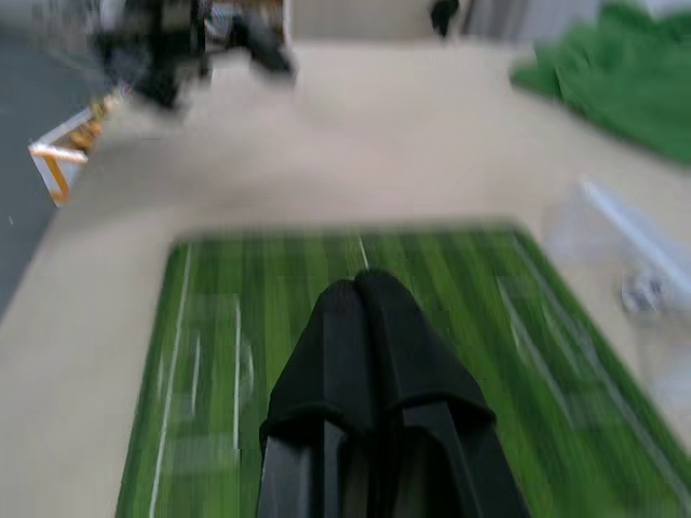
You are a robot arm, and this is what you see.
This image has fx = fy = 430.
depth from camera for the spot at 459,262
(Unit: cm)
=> approx. 26.1 cm
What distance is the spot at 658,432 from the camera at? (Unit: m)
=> approx. 0.184 m
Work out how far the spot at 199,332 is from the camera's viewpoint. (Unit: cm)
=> approx. 21.3 cm
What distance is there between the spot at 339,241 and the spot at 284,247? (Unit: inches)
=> approx. 1.4 in
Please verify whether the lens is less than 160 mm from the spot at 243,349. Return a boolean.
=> false
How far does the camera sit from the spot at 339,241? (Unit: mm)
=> approx. 270 mm
